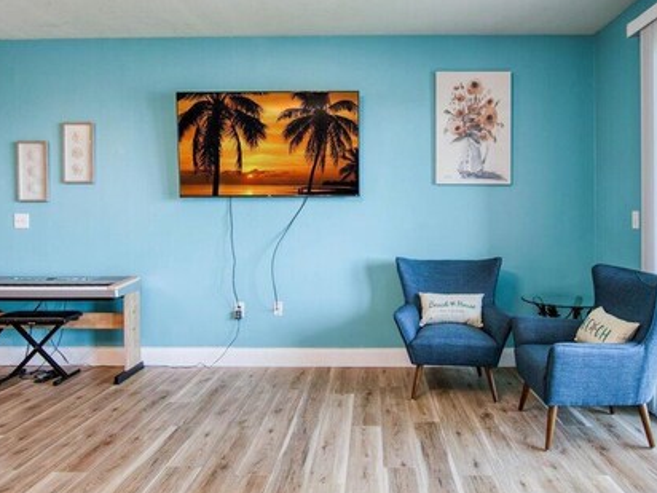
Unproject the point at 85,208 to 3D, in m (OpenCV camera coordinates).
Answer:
(-1.96, -0.32, 3.88)

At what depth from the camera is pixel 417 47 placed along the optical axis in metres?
3.51

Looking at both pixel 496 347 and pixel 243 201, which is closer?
pixel 496 347

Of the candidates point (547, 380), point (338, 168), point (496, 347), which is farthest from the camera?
point (338, 168)

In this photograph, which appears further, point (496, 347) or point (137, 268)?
point (137, 268)

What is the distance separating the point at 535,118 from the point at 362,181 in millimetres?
1455

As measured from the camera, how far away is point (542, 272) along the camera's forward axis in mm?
3530

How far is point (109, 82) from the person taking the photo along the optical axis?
3.79 meters

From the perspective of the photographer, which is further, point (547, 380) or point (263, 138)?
point (263, 138)

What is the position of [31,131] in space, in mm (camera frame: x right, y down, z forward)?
(-2403, -945, 3890)

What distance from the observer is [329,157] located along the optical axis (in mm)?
3529

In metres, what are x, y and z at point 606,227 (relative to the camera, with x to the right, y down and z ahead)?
(2.10, -0.15, 3.26)

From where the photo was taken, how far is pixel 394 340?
12.0ft

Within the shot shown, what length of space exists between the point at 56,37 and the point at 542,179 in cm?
406

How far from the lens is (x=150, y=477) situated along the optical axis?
224cm

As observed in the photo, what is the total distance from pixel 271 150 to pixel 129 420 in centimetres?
204

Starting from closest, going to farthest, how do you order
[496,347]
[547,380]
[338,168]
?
1. [547,380]
2. [496,347]
3. [338,168]

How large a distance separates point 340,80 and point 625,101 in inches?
82.1

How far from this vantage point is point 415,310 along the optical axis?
3.24 m

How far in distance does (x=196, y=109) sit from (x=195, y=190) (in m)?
0.63

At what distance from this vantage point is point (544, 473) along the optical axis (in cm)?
212

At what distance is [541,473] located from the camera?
2.12m

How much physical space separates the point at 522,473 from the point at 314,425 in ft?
3.75
